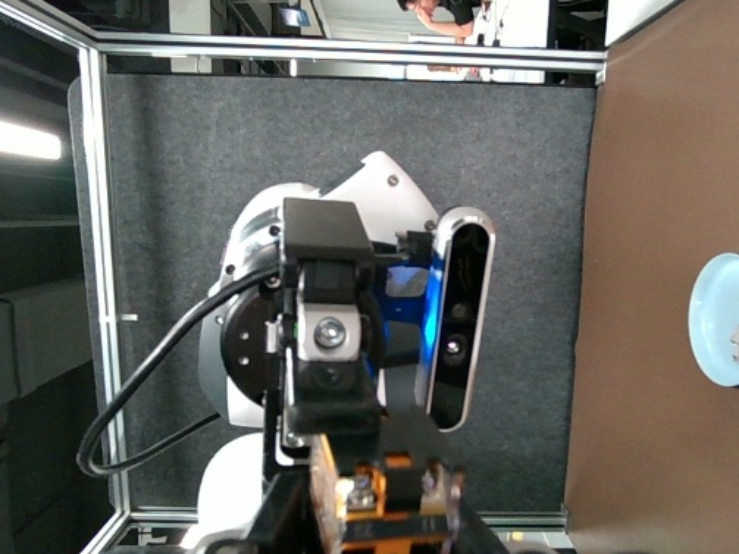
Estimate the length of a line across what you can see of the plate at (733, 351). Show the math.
Real size ≈ 18.0 cm
Opposite edges: (733, 254), (733, 385)
Apparent size = 385 − 254 = 131 px
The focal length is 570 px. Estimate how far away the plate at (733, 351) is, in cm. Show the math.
Depth = focal length × real size / apparent size = 570 × 18.0 / 131 = 78.3 cm
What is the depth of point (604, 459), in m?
1.253
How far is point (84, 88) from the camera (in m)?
1.304
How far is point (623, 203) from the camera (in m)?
1.188
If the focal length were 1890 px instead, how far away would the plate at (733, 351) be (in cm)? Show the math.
Depth = focal length × real size / apparent size = 1890 × 18.0 / 131 = 259.7 cm
